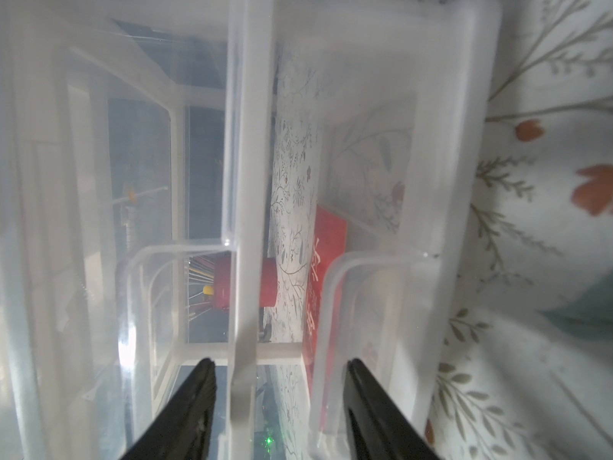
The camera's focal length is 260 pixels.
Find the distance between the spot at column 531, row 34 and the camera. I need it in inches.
It's about 3.2 inches away.
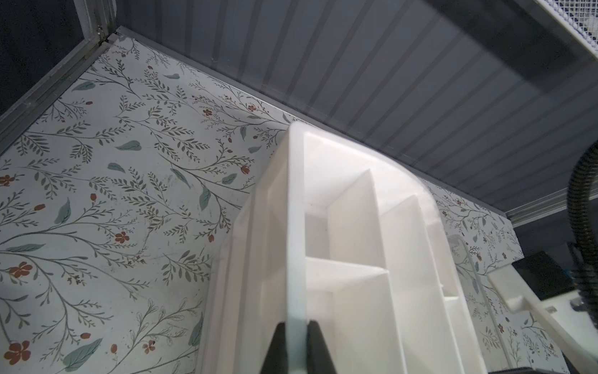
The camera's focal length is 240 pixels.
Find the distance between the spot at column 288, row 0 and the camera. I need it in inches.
It's about 17.1 inches away.
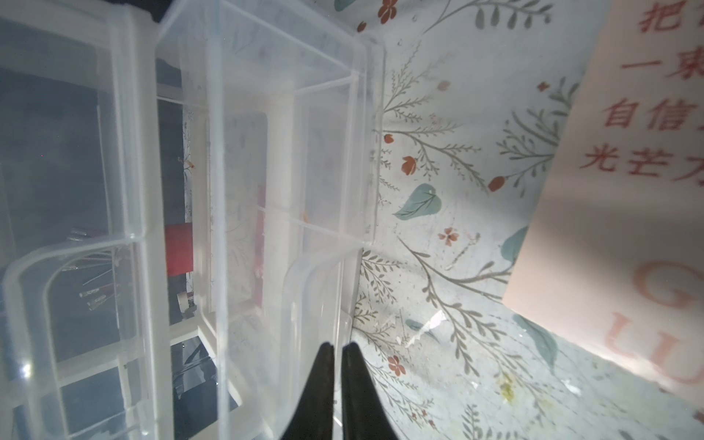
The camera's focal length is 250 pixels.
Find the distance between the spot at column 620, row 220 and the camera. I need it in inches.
It's about 4.0 inches away.
